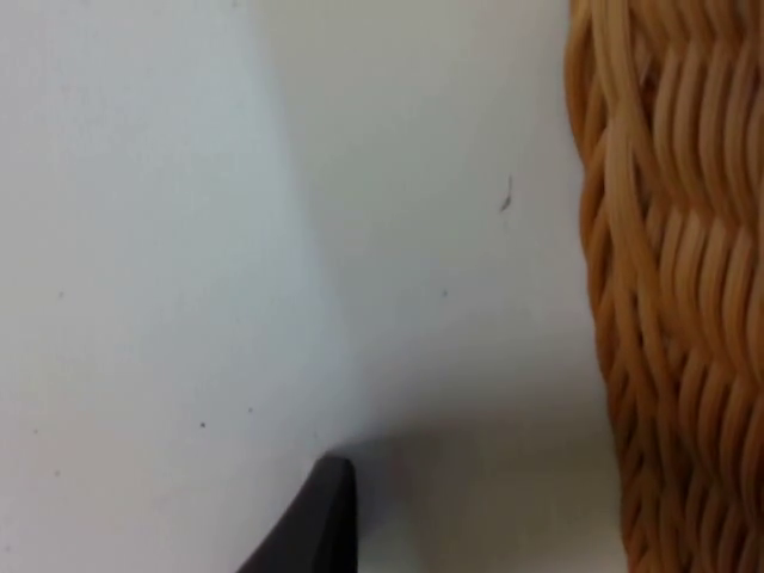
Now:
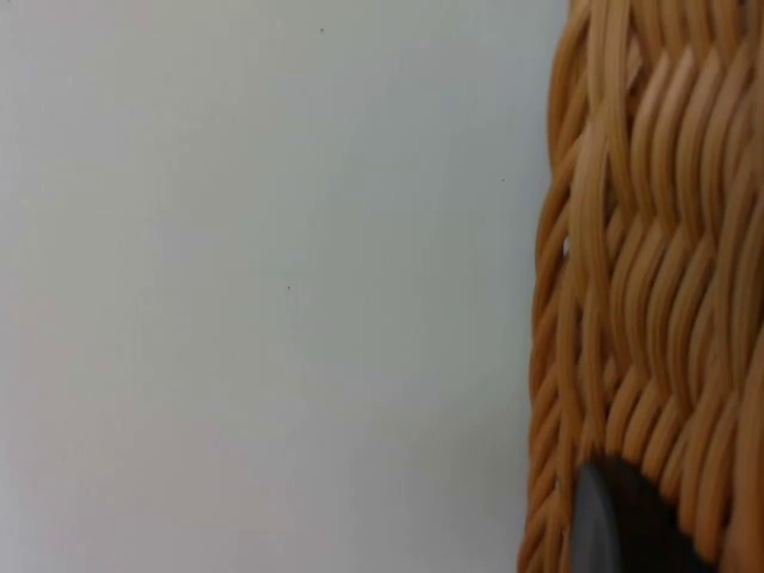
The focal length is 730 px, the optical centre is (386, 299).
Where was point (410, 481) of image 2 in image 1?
out of view
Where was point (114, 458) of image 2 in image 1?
out of view
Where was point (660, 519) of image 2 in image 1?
on the gripper
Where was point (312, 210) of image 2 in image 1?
out of view
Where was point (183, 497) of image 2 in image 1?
out of view
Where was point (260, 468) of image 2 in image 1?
out of view
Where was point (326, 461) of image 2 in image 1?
out of view
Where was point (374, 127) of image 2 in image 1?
out of view
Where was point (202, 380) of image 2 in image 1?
out of view
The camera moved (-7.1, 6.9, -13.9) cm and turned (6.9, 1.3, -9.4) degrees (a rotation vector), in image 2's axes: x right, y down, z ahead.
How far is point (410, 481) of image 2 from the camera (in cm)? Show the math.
Match in image 1: out of view, so can't triangulate
Depth by eye ≈ 25.7 cm
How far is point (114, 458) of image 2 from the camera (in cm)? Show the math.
Match in image 1: out of view, so can't triangulate
Depth by eye ≈ 20.6 cm
